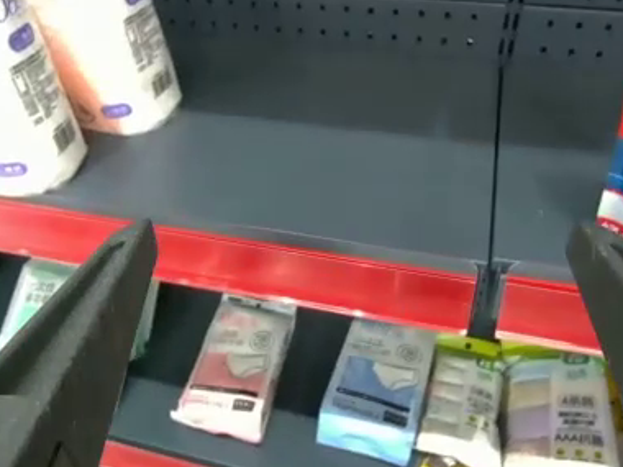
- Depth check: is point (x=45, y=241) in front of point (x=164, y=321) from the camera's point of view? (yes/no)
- Yes
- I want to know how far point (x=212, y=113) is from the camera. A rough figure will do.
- 48 cm
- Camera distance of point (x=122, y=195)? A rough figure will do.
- 39 cm
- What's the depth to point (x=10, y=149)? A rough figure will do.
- 37 cm
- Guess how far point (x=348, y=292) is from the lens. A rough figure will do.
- 34 cm
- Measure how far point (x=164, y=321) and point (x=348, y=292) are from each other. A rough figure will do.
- 56 cm
